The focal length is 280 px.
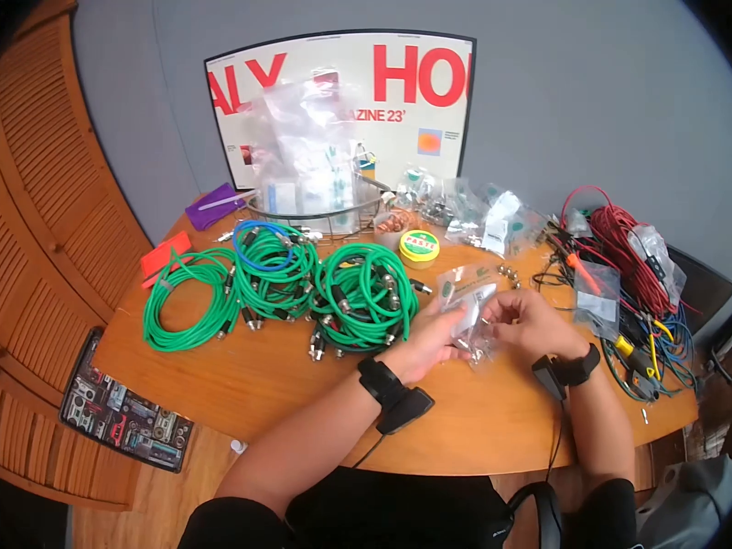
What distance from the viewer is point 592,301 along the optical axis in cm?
43.1

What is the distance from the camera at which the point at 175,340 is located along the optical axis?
1.297 feet

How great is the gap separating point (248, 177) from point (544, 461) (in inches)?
34.47

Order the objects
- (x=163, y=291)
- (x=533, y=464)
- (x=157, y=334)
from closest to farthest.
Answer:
(x=533, y=464) < (x=157, y=334) < (x=163, y=291)

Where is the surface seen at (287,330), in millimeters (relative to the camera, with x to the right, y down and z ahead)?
(-125, 88, 428)

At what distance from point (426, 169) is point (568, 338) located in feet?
1.592

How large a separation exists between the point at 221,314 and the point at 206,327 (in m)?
0.036

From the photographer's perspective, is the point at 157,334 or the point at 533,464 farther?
the point at 157,334

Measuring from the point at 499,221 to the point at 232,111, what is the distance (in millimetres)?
672

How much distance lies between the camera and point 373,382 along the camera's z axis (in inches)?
11.77

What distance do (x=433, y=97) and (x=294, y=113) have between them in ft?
0.922

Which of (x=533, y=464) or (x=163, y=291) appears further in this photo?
(x=163, y=291)

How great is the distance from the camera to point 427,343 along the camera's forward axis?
31.7cm

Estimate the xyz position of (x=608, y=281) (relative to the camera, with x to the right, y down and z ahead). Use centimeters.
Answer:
(52.0, 0.7, 43.1)

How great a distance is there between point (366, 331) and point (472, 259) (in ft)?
0.972

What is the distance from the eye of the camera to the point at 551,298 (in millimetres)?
454

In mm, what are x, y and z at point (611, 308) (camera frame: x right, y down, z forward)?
(498, 61, 402)

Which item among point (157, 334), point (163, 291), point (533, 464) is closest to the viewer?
point (533, 464)

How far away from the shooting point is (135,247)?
0.874 meters

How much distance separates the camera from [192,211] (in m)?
0.639

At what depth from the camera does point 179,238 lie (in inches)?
22.72

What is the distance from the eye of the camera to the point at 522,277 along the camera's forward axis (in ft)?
1.594
